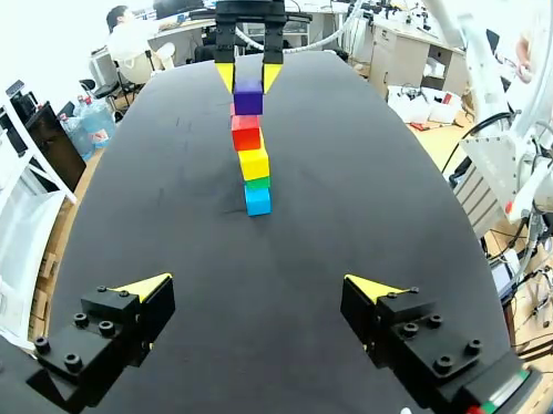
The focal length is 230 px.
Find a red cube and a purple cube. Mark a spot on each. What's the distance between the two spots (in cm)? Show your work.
Red cube: at (244, 126), depth ≈ 24.4 cm
Purple cube: at (247, 89), depth ≈ 22.9 cm
Difference across the image ≈ 3.8 cm
Depth difference = 24.4 - 22.9 = 1.5 cm
Total distance = √(difference across the image² + depth difference²) = √(3.8² + 1.5²) = 4.1 cm
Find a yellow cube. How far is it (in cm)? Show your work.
Location: (254, 159)
Edges: (239, 161), (266, 155)
Apparent size = √((266 - 239)² + (161 - 155)²) = 28 px
Actual size ≈ 3.0 cm
Depth = focal length · actual size / apparent size = 230 · 3.0 / 28 = 24.6 cm
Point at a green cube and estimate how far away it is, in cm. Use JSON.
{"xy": [259, 183], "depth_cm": 28.4}
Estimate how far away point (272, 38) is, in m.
0.214
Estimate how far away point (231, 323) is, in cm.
22.6
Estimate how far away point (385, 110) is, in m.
0.465
